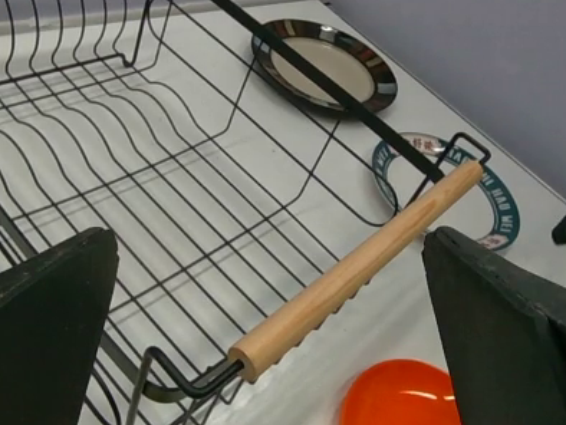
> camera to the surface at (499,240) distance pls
26 in.
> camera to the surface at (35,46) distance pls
25 in.
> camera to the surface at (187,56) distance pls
29 in.
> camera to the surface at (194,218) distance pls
22 in.
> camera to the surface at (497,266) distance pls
4 in.
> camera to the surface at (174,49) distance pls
29 in.
